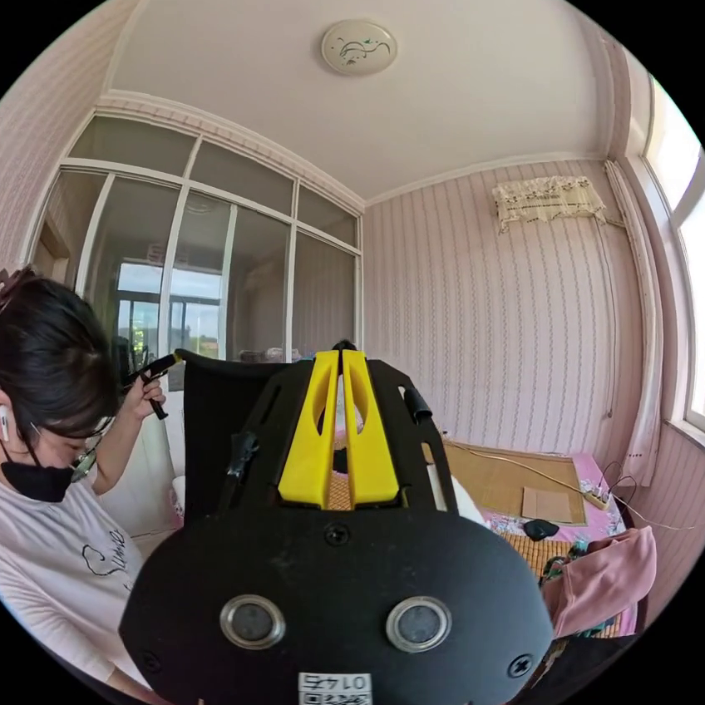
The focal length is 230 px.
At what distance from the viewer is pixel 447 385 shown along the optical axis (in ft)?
6.455

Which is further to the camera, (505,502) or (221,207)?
(221,207)

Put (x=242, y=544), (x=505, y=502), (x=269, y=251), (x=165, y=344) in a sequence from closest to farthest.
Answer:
(x=242, y=544)
(x=505, y=502)
(x=165, y=344)
(x=269, y=251)

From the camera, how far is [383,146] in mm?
1500

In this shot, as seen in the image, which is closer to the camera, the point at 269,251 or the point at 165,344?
the point at 165,344

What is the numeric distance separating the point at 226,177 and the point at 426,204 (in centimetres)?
179.6

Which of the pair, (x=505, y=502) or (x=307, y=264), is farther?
(x=307, y=264)

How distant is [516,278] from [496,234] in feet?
1.306

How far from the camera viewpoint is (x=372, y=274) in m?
2.447

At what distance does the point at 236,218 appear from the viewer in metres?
1.478

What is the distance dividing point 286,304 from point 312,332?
1.322ft

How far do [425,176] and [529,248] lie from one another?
3.915 feet

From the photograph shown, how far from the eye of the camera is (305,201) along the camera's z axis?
1.912 meters

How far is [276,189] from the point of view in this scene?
5.442 ft

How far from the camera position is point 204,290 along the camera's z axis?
1405 mm

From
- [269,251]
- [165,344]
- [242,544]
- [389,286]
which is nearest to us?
[242,544]

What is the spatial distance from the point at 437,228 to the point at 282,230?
1407 millimetres

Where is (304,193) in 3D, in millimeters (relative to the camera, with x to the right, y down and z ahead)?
(-427, -1501, 1881)

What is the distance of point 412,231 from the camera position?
2097 millimetres

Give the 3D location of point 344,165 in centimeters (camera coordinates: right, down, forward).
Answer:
(-4.2, -173.5, 176.7)

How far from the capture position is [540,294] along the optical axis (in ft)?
4.716

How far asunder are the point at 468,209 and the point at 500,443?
6.543ft

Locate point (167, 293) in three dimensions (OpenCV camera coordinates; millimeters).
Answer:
(-1175, -377, 1177)
